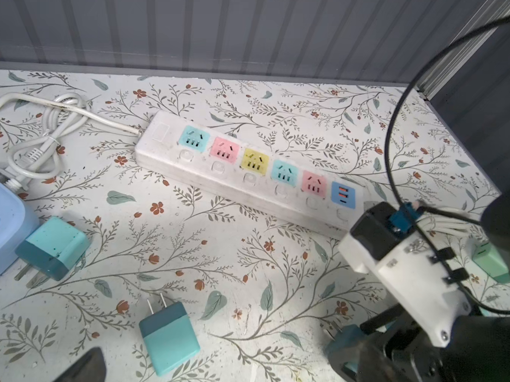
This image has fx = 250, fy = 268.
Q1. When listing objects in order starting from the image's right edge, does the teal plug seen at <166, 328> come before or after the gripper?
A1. after

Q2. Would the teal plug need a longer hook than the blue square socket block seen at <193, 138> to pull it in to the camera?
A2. no

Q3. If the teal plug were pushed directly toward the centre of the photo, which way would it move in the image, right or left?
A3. right

